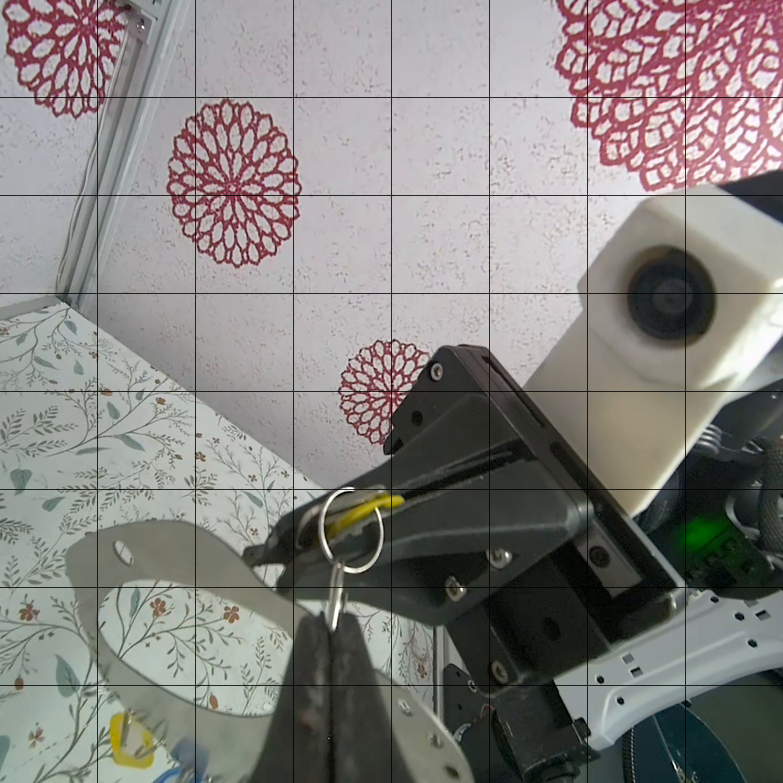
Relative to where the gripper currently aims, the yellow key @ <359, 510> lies 0.9 centimeters right and 1.1 centimeters up.
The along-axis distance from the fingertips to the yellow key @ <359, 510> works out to 2.5 centimeters.
